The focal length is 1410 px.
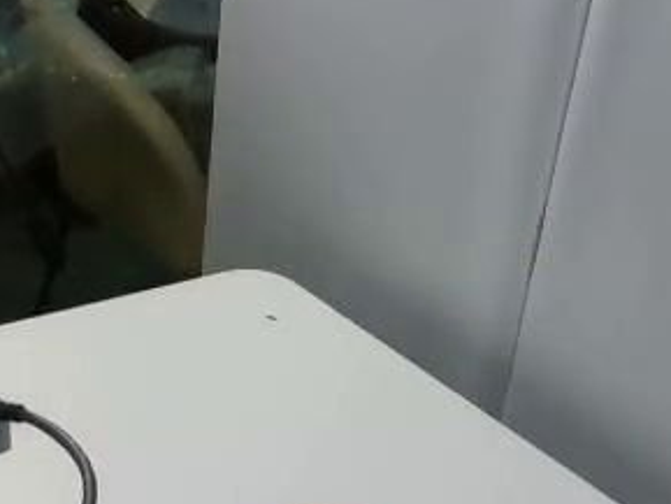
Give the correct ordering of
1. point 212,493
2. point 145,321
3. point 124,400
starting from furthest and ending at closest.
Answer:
1. point 145,321
2. point 124,400
3. point 212,493

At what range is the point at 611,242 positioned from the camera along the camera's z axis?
95.9 centimetres

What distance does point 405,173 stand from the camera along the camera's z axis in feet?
3.662

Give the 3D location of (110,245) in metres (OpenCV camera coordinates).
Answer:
(-0.404, -0.013, 2.541)

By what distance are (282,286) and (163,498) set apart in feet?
1.040

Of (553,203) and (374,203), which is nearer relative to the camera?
(553,203)

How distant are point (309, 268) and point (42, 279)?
1.449m

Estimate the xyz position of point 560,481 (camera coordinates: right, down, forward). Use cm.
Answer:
(15.0, 15.3, 93.7)

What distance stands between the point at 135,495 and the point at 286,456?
4.38 inches

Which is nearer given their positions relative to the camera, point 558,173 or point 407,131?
point 558,173

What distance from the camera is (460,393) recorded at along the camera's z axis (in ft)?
3.624

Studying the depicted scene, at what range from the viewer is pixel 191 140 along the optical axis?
2200 mm

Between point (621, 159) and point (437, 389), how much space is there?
0.212 meters

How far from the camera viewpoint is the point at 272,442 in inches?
36.76

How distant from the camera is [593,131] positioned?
3.136 ft

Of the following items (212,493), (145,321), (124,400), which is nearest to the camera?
(212,493)

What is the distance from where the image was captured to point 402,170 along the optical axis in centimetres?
111.6

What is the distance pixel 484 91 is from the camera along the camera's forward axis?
103.1cm

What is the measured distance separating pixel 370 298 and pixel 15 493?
41.5 cm

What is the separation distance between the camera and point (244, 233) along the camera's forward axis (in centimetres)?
131.2

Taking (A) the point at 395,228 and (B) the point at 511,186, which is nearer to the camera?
(B) the point at 511,186

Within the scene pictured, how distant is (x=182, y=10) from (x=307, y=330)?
4.072 feet

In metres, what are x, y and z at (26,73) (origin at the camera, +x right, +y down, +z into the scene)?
(-0.478, -0.275, 2.222)
